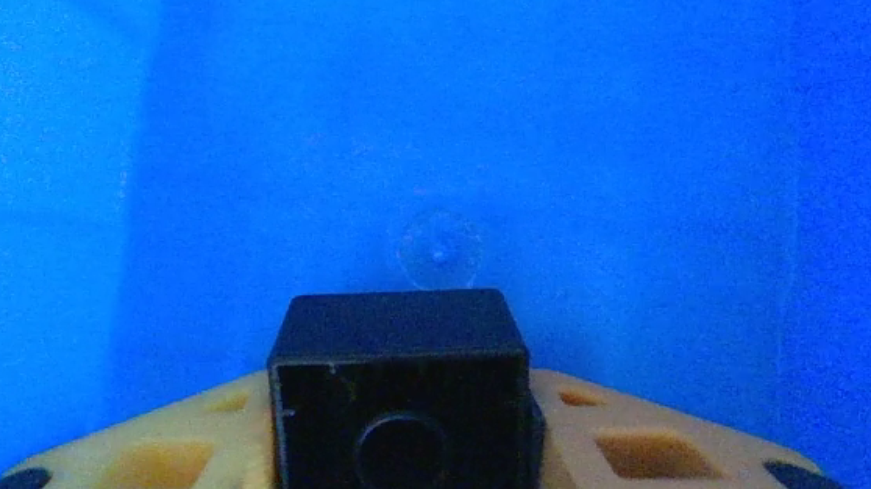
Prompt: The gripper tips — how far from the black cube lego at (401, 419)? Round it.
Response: 2 centimeters from the fingertips.

